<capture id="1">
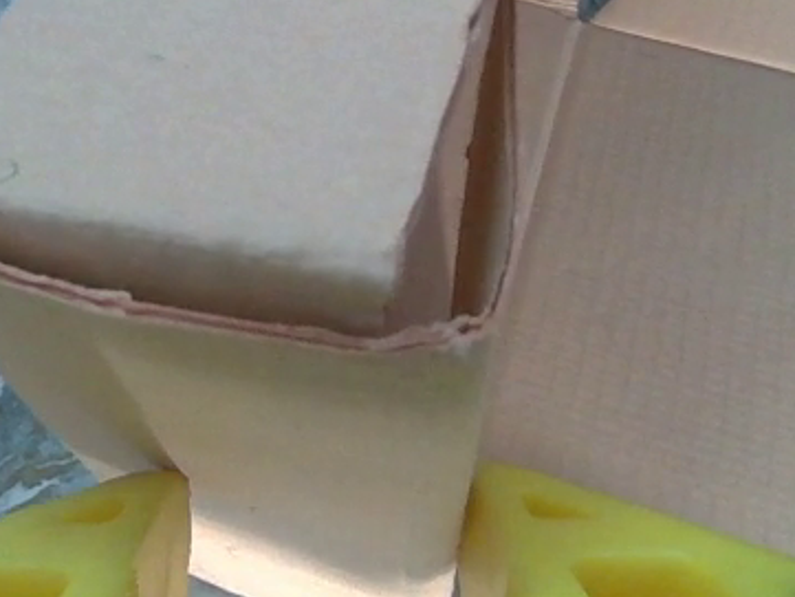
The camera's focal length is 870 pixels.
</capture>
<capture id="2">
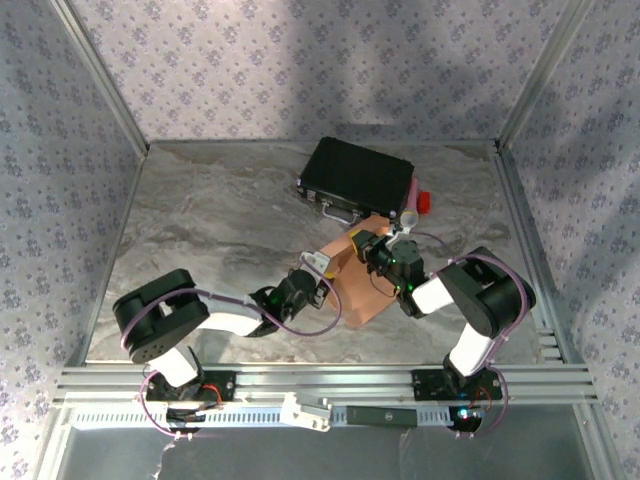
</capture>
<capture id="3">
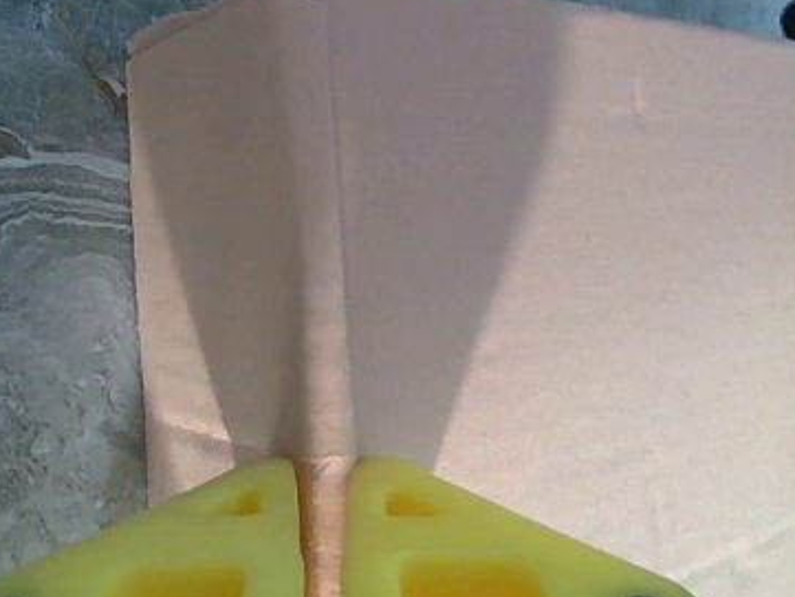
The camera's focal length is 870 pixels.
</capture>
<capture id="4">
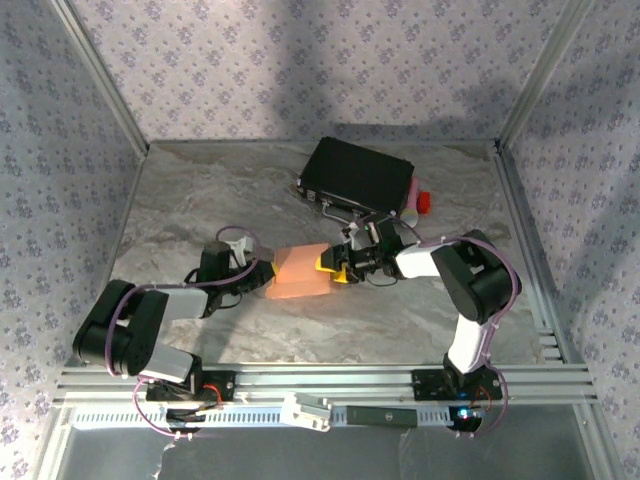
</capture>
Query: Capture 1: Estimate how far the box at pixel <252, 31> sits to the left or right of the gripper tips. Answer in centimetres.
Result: left by 0.5 cm
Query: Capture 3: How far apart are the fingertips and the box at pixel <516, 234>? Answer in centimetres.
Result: 4.4 cm
